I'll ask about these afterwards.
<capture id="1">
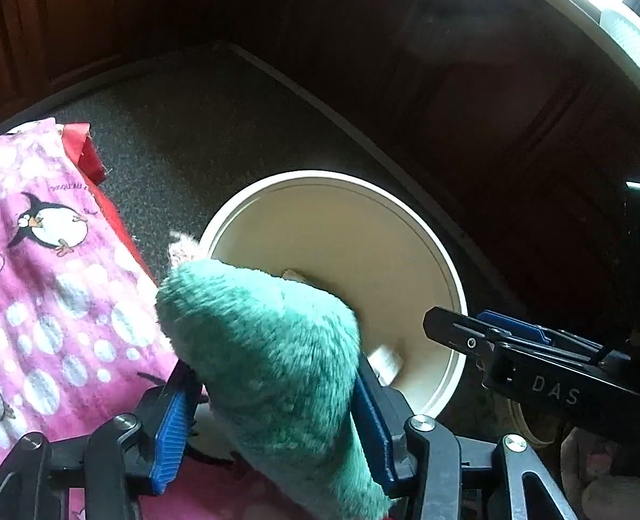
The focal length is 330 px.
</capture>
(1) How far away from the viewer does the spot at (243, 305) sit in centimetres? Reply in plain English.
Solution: About 8.7 centimeters.
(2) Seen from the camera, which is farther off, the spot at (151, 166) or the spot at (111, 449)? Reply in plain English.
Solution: The spot at (151, 166) is further.
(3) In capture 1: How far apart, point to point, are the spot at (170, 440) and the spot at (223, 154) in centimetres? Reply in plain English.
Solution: It's about 95.1 centimeters.
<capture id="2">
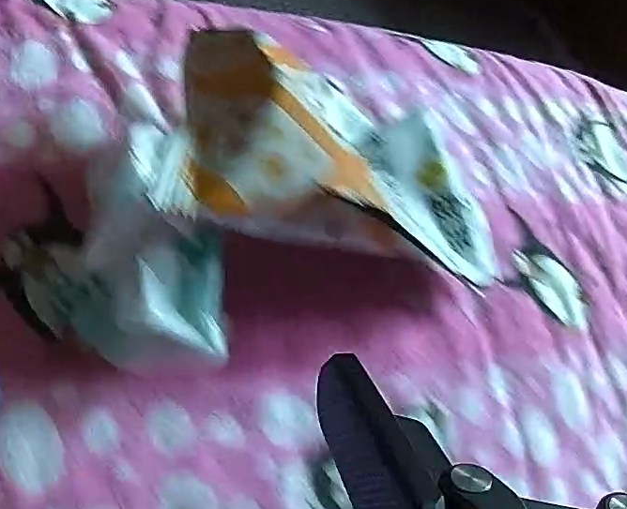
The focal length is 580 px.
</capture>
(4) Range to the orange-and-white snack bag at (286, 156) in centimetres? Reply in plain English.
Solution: About 13.7 centimeters.
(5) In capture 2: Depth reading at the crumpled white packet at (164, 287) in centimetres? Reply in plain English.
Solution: The crumpled white packet at (164, 287) sits about 13.5 centimeters away.
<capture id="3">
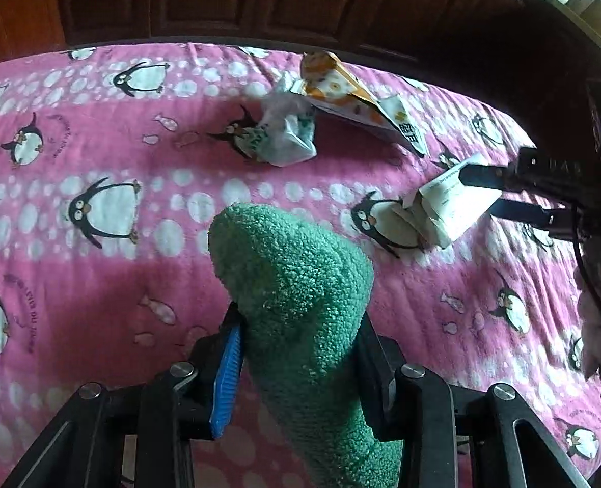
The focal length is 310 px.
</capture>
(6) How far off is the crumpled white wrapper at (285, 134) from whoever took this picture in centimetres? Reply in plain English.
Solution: Its depth is about 19.0 centimeters.
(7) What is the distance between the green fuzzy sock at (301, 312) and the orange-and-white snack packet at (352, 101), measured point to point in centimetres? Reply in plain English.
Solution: roughly 14.9 centimeters
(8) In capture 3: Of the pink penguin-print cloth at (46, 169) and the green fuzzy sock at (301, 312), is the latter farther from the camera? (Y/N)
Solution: N
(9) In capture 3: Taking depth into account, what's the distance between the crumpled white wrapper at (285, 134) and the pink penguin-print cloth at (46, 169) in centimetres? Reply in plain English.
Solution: Just about 17.8 centimeters.
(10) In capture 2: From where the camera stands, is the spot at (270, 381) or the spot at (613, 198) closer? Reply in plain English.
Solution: The nearer one is the spot at (270, 381).
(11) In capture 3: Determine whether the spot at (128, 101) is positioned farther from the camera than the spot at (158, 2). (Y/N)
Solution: N
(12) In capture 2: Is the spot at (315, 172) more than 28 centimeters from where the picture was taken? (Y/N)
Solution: N
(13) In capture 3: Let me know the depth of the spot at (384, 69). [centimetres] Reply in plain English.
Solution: It's roughly 122.2 centimeters from the lens.
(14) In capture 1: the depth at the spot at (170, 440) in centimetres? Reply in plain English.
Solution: The camera is 7.0 centimeters from the spot at (170, 440).
